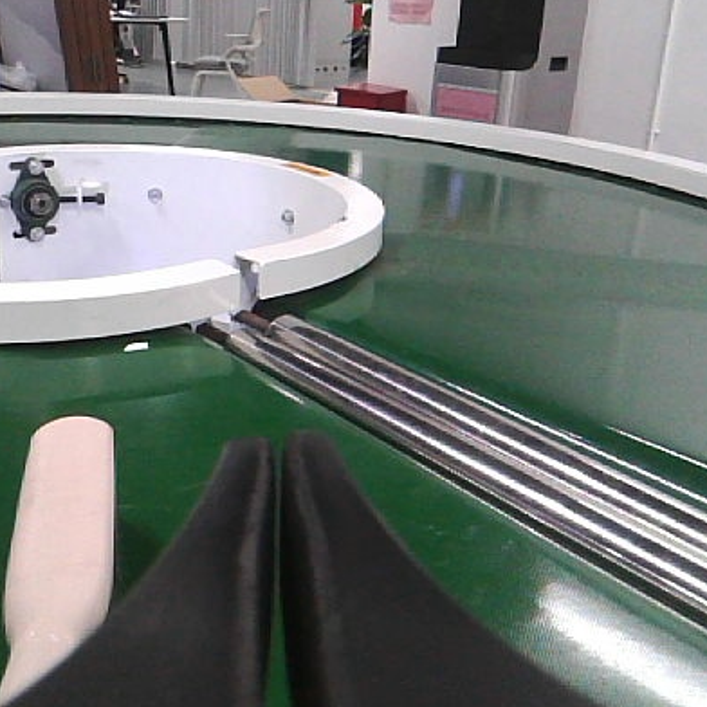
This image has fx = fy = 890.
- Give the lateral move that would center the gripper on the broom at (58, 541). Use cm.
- left 7.7 cm
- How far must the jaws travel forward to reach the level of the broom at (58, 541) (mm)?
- ~170 mm
